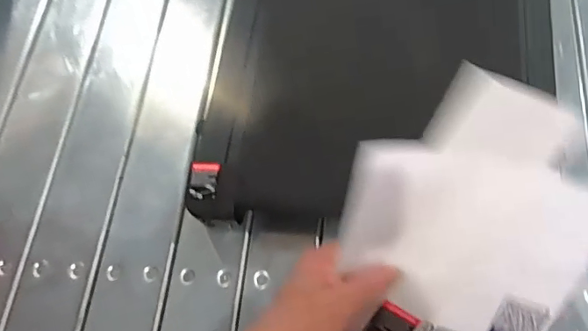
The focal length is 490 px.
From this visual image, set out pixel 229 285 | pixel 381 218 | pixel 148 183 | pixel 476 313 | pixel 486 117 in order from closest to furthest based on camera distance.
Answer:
pixel 486 117 → pixel 381 218 → pixel 476 313 → pixel 229 285 → pixel 148 183

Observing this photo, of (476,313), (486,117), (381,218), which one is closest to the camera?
(486,117)

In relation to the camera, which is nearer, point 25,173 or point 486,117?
point 486,117

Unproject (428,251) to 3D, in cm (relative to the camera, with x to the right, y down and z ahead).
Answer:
(10.1, 6.4, 34.8)

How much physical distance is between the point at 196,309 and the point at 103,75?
1.414 feet

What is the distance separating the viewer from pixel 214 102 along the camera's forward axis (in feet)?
2.417

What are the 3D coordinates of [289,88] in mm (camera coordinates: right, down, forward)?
(-1, -113, 744)

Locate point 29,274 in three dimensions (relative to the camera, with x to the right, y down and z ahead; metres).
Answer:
(-0.352, 0.151, 0.725)

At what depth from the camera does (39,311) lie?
2.270ft

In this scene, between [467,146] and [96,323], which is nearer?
[467,146]

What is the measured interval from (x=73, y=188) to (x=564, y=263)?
2.242ft

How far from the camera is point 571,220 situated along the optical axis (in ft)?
0.964

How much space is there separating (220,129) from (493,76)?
0.512 meters

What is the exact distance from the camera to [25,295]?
711 mm

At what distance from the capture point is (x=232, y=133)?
709 mm

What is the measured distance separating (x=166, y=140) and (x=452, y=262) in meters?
0.552

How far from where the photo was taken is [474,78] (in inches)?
10.14

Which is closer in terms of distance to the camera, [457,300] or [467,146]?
[467,146]

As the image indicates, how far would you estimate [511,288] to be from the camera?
0.336 metres

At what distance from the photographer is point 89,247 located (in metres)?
0.730

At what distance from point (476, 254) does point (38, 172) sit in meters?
0.675

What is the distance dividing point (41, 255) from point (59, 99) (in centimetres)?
25.1

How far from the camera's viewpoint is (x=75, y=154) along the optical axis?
794 mm
